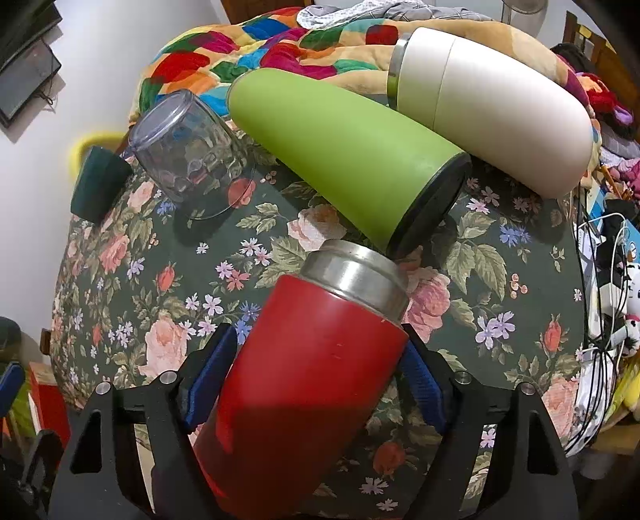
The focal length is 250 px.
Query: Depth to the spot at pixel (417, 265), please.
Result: That's 133 mm.
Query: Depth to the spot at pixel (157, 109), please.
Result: That's 120 mm.
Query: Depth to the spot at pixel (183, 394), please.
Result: That's 64 mm.
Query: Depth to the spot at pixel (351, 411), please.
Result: That's 78 mm.
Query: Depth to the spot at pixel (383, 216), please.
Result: That's 94 mm.
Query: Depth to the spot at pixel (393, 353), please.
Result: That's 86 mm.
